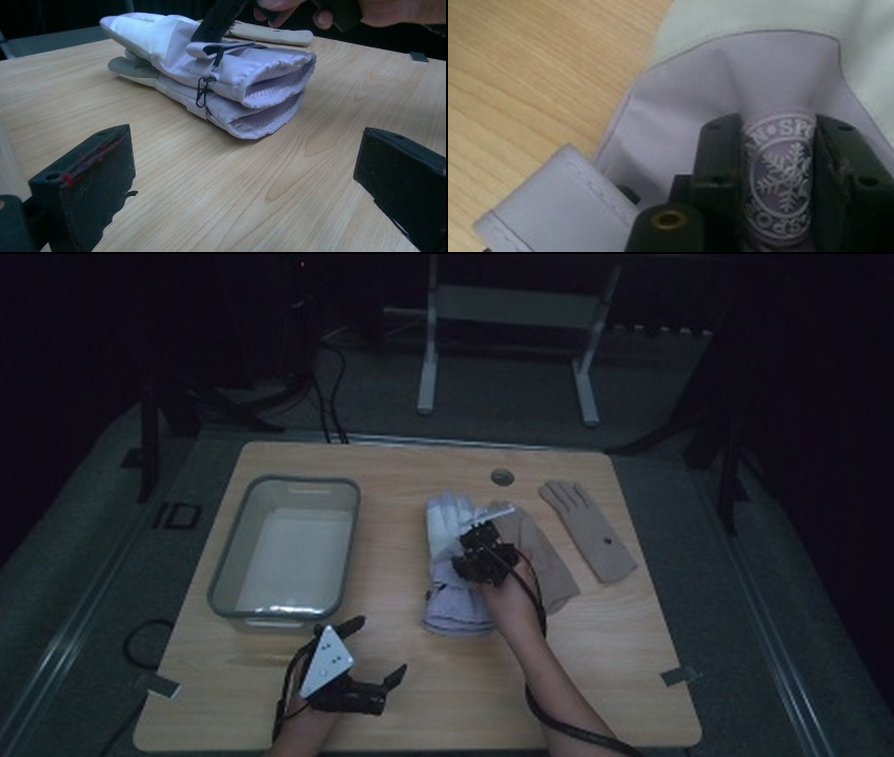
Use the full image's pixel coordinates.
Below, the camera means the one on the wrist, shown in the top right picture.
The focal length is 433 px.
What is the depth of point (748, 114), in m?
0.11
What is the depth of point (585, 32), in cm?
19.2
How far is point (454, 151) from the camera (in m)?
0.18
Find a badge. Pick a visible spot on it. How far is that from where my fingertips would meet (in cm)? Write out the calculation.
Where the fingertips would meet: at (766, 159), depth ≈ 11.2 cm
Badge: at (780, 181), depth ≈ 9.9 cm
Ahead = object depth - fingertip depth = 9.9 - 11.2 = -1.3 cm
Right of the fingertips ≈ 0.2 cm
Down from the fingertips ≈ 0.4 cm
Total distance = √(ahead² + right² + down²) = √((-1.3)² + 0.2² + 0.4²) = 1.4 cm
